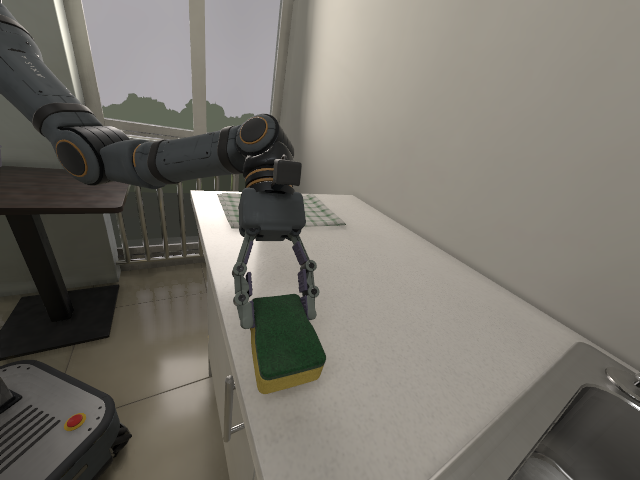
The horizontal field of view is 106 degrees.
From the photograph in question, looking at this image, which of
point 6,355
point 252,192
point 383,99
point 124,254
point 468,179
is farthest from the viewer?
point 124,254

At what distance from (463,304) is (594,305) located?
0.764ft

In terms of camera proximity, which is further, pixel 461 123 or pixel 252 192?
pixel 461 123

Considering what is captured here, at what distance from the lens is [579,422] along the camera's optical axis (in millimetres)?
389

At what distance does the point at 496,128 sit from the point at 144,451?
1504mm

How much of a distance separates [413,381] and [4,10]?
837mm

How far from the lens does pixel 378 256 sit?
1.951 feet

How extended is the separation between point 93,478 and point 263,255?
0.931m

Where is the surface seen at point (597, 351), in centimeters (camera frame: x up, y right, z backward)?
(-20.1, 50.1, -43.5)

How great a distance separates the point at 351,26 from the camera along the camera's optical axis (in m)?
0.974

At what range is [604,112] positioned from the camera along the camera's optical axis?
0.430m

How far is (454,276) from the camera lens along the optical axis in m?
0.583

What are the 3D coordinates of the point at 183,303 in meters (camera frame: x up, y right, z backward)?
(-0.393, -0.845, -1.493)

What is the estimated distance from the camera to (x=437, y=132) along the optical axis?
697mm

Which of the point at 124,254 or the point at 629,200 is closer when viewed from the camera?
the point at 629,200

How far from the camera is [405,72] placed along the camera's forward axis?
774 millimetres

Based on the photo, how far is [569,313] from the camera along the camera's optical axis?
0.488 metres

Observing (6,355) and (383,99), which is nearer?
(383,99)

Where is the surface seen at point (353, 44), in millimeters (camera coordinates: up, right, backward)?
(788, 135, -971)

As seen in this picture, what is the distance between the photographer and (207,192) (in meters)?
0.737

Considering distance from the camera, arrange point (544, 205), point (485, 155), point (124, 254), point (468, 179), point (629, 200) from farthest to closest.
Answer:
point (124, 254)
point (468, 179)
point (485, 155)
point (544, 205)
point (629, 200)

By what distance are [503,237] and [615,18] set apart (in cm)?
41.2

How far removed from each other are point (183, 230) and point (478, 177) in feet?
5.387
